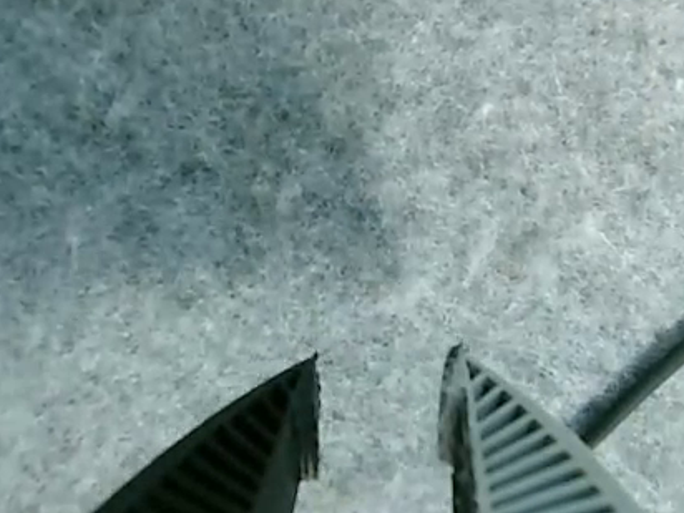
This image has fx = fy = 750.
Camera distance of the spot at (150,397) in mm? 184 mm
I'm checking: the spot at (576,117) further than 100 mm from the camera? Yes
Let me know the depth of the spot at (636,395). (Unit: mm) 177 mm
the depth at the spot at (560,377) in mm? 181 mm
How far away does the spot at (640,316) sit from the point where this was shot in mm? 185 mm
